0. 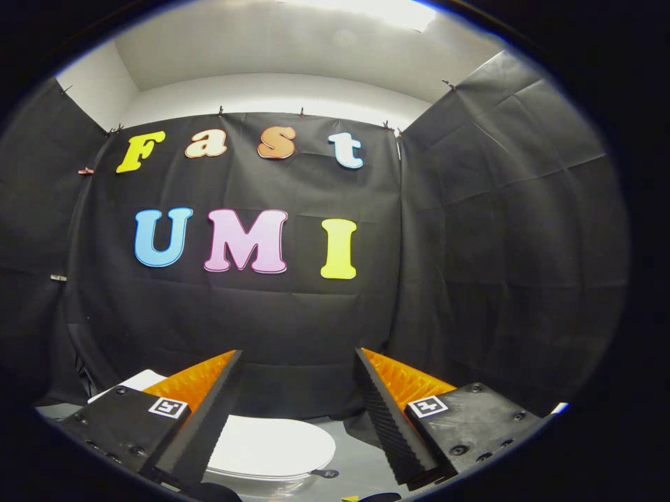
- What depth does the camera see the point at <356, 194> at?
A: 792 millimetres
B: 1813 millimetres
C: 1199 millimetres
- C: 1199 millimetres
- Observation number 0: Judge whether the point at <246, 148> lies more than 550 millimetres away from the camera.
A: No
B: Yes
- B: Yes
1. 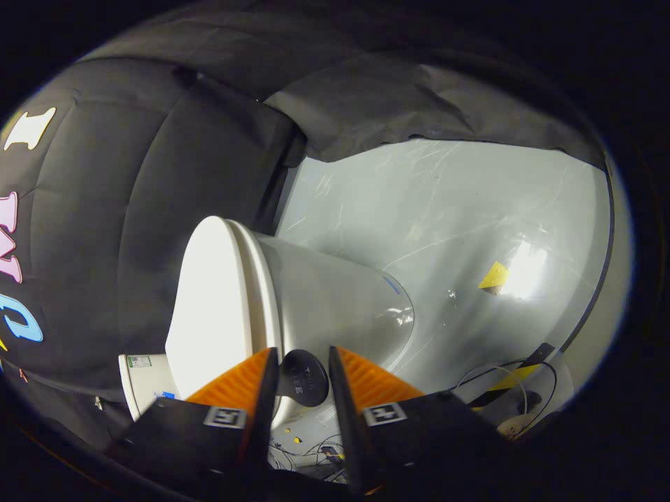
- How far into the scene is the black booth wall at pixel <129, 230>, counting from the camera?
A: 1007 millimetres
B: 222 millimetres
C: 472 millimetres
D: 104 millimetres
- C: 472 millimetres
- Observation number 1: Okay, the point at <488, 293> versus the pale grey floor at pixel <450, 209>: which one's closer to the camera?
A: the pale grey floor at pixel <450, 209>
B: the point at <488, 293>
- B: the point at <488, 293>
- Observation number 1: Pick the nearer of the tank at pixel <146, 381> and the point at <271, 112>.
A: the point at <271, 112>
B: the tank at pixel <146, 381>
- B: the tank at pixel <146, 381>
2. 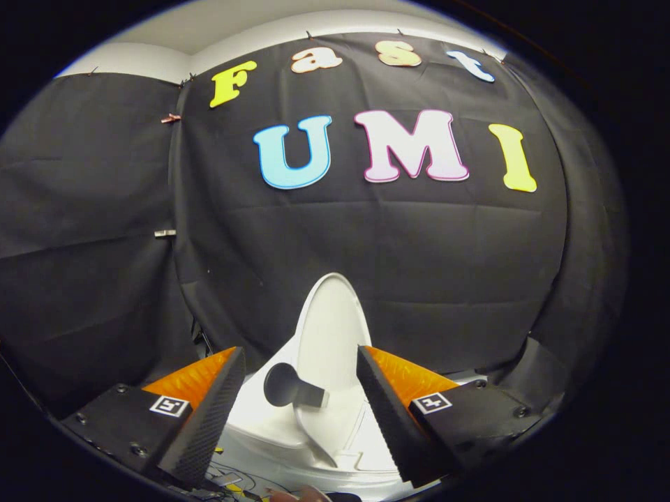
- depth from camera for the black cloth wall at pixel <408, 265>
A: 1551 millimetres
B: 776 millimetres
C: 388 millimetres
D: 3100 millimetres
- B: 776 millimetres
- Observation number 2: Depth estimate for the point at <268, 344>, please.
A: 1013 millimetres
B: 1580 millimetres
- A: 1013 millimetres
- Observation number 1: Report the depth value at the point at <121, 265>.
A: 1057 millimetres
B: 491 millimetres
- B: 491 millimetres
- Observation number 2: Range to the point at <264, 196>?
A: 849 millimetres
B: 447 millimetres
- A: 849 millimetres
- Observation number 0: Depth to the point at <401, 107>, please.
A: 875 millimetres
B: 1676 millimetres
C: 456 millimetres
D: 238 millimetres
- B: 1676 millimetres
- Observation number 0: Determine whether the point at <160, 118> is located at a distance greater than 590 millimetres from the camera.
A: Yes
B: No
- A: Yes
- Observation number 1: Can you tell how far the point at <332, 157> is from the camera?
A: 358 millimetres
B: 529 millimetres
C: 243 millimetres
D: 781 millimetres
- D: 781 millimetres
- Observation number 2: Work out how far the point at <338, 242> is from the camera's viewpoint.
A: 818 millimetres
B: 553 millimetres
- A: 818 millimetres
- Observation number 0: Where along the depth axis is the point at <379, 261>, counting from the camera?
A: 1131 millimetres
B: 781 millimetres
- A: 1131 millimetres
